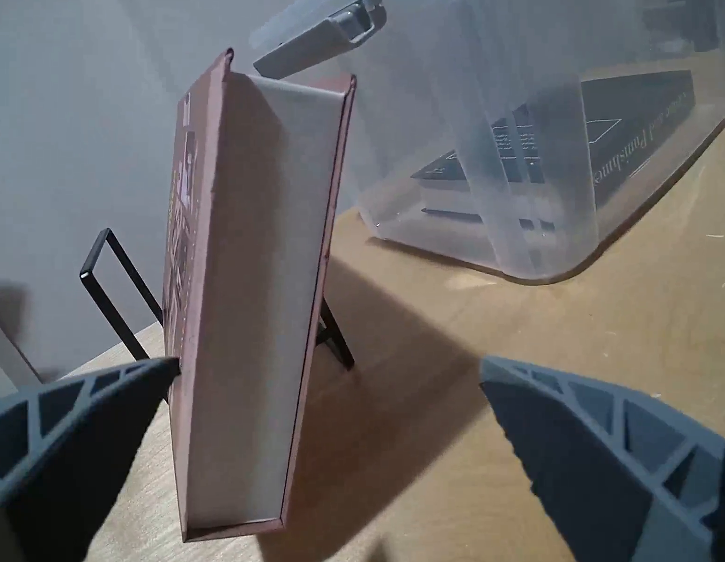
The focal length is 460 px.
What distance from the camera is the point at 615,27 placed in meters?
0.253

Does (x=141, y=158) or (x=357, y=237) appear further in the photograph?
(x=141, y=158)

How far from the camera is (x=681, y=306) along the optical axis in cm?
24.0

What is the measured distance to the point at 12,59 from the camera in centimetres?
106.6

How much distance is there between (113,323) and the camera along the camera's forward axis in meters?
0.234

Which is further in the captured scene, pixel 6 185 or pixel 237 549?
pixel 6 185

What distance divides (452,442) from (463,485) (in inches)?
0.99

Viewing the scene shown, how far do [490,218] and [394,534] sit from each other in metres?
0.190

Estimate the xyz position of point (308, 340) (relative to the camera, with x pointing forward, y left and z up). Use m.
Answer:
(0.156, 0.018, -0.021)

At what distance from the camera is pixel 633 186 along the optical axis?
30.7 cm

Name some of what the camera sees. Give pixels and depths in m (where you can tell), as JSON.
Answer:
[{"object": "black book", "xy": [638, 138], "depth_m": 0.296}, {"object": "black wire rack", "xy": [117, 286]}, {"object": "reddish-brown book", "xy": [255, 313], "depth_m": 0.146}, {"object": "clear storage box", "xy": [554, 34]}]

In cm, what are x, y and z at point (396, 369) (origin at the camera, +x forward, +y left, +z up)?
(28.9, -2.2, -5.6)

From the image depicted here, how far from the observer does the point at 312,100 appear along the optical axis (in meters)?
0.133

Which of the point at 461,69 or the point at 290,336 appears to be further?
the point at 461,69

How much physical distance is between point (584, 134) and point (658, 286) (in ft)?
0.326

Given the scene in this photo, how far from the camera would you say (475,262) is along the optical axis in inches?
13.62

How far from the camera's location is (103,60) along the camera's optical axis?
46.79 inches

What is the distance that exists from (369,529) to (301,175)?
16.0 centimetres
